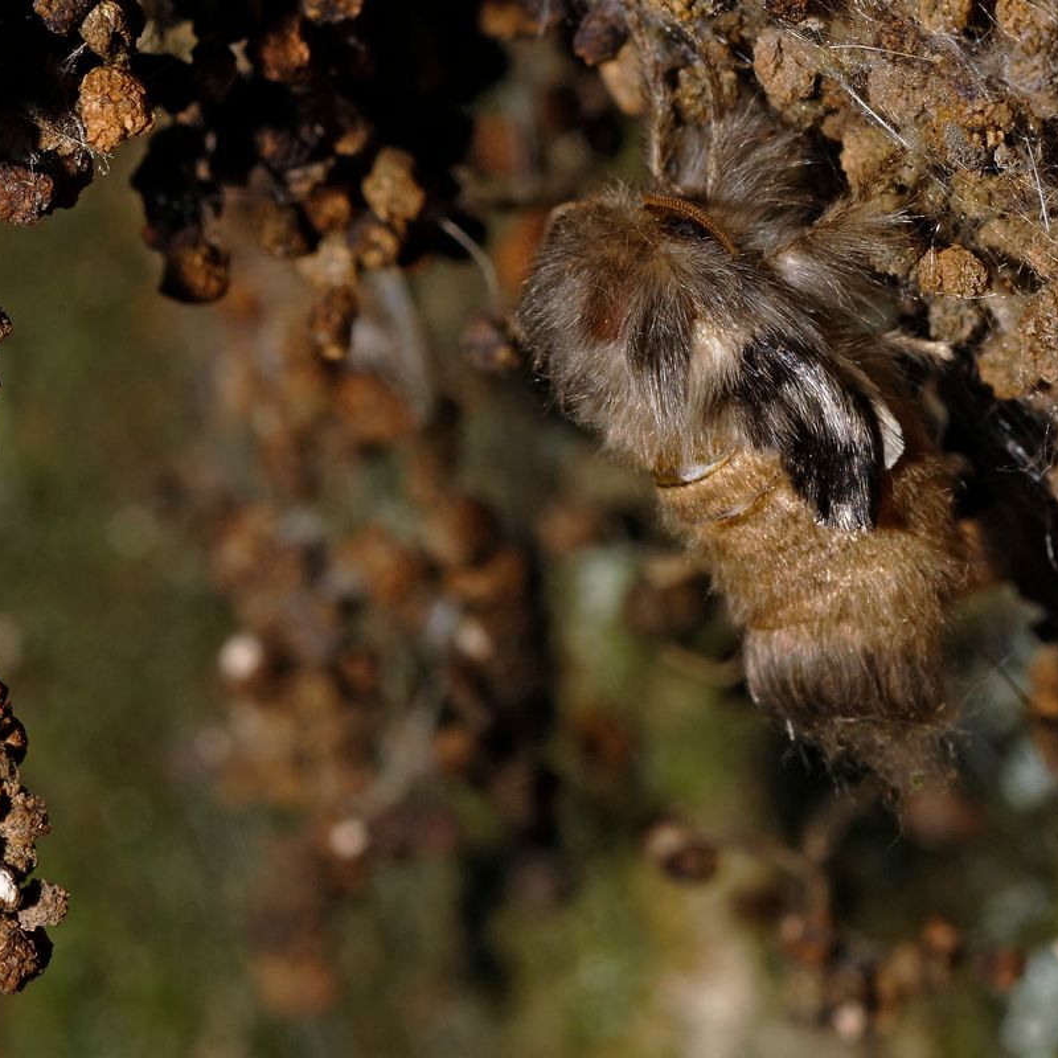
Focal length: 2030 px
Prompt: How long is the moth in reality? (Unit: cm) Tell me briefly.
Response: Probably 2.2 centimetres.

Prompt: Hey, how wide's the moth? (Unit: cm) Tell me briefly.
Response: About 1.0 centimetres across.

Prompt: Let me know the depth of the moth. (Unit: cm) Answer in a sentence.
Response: It's 6.4 centimetres away.

